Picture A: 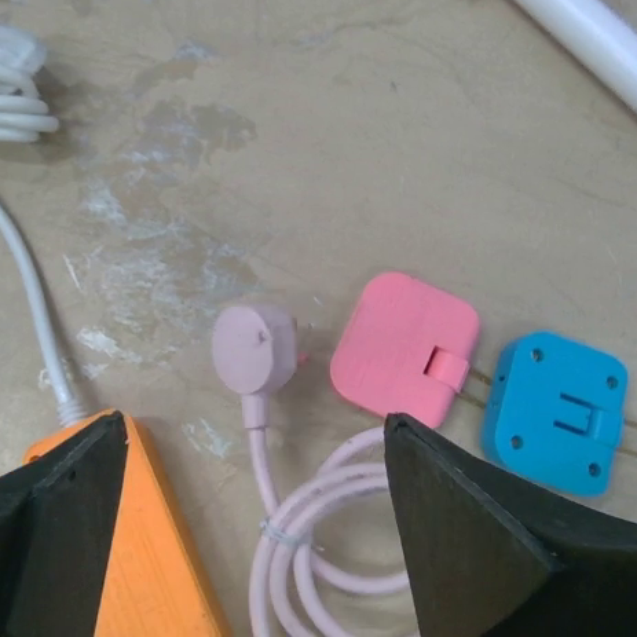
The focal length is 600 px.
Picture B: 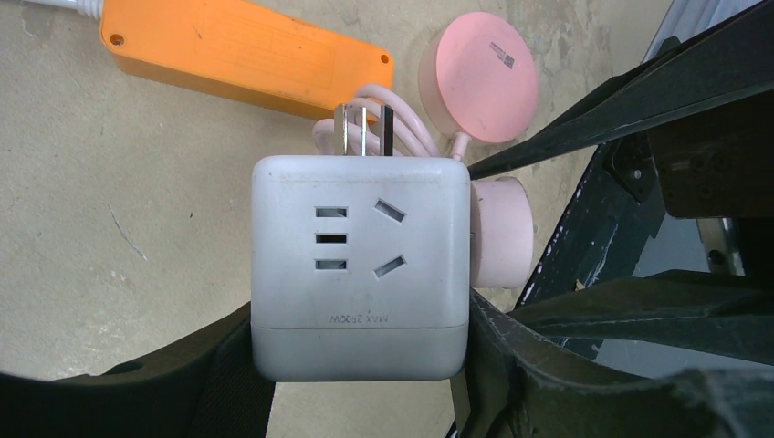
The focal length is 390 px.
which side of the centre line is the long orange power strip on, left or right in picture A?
Left.
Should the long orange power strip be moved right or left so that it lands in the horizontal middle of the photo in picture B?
Right.
